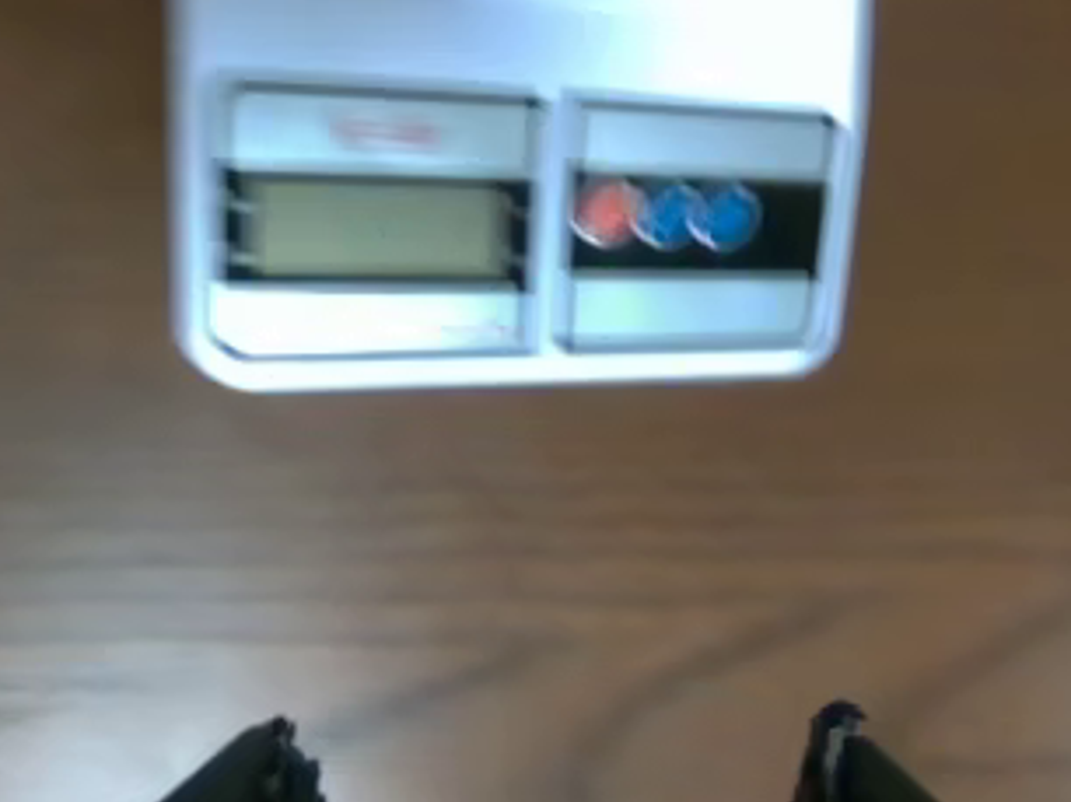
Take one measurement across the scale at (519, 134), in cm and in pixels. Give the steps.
Physical size ≈ 15.3 cm
Edge pixels: (173, 77), (866, 77)
Apparent size = 866 − 173 = 693 px
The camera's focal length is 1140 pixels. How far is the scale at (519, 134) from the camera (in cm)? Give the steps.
Distance = focal length × physical size ÷ apparent size = 1140 × 15.3 ÷ 693 = 25.2 cm
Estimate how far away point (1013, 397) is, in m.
0.32
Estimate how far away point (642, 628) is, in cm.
28.8
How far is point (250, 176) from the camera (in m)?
0.22
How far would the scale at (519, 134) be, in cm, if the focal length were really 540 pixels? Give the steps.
Distance = focal length × physical size ÷ apparent size = 540 × 15.3 ÷ 693 = 11.9 cm
